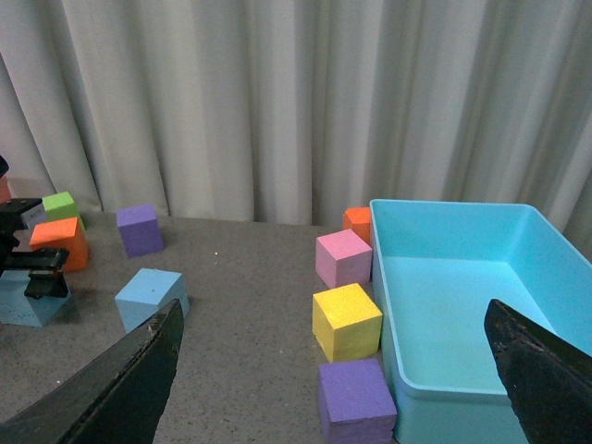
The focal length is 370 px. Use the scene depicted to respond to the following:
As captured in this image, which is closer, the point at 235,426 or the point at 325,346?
the point at 235,426

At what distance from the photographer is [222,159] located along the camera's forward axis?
64.2 centimetres

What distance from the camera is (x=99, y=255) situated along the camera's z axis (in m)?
0.61

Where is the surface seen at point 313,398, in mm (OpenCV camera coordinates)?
(17, 180, 385)

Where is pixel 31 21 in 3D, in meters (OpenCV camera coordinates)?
(-0.403, -0.312, 0.556)

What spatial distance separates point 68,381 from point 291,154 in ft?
1.92

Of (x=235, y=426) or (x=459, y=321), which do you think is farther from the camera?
(x=459, y=321)

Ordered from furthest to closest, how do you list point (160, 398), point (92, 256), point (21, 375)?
1. point (92, 256)
2. point (21, 375)
3. point (160, 398)

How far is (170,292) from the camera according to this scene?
1.444 feet

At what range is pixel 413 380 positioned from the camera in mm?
399

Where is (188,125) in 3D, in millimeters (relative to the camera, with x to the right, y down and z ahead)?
(-185, -173, 628)

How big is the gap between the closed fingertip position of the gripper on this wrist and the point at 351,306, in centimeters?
32.0

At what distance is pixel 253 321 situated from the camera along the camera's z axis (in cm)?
47.9

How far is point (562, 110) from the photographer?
2.045 ft

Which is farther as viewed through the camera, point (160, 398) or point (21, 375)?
point (21, 375)

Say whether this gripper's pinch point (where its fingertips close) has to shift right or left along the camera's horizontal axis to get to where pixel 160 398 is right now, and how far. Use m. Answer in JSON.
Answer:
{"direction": "left", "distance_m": 0.040}

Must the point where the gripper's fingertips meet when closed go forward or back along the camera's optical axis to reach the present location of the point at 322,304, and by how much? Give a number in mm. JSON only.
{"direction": "forward", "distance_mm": 311}

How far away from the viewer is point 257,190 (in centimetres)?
71.7

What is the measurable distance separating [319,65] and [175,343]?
584 mm

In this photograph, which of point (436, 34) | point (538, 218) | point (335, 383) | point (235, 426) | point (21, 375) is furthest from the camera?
point (436, 34)

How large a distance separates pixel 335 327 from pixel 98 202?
1.940 feet

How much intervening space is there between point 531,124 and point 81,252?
0.75 m

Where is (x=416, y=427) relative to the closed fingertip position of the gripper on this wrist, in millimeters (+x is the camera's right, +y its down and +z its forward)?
(94, 149, 210)

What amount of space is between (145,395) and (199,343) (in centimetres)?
39.3

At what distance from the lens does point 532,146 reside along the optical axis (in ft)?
2.01

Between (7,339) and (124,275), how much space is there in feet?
0.53

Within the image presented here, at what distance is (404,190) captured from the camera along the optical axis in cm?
70.8
